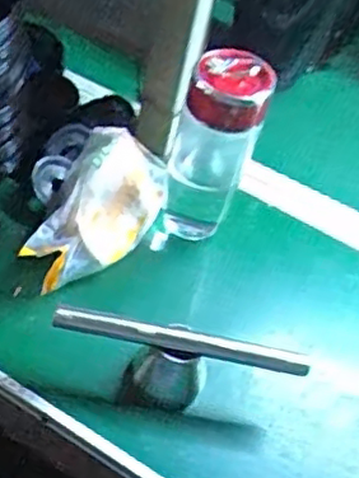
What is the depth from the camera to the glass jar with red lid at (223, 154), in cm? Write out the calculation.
Edges: (245, 50), (181, 238)
True size parallel to the image plane ≈ 18.2 cm
Size in pixels = sqrt((245 - 181)^2 + (238 - 50)^2) = 199 px
Focal length ≈ 710 px
Distance = focal length * true size / size in pixels = 710 * 18.2 / 199 = 64.9 cm
